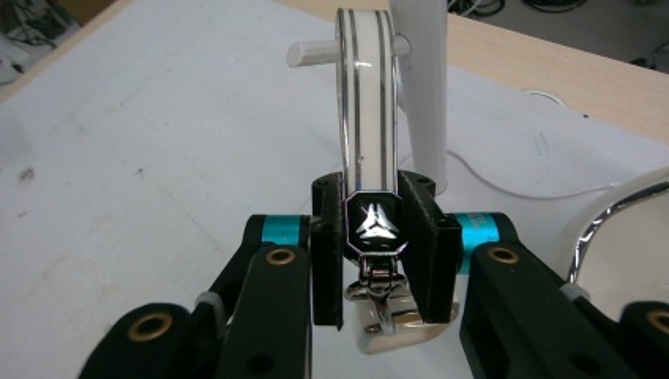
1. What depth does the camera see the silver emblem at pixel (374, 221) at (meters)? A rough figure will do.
0.10 m
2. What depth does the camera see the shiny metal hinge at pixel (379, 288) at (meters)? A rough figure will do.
0.10 m
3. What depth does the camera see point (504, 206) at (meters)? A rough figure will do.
0.21 m
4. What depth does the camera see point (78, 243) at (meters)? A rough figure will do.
0.31 m
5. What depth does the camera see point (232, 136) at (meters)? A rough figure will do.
0.32 m
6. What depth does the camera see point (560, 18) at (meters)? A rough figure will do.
1.20 m
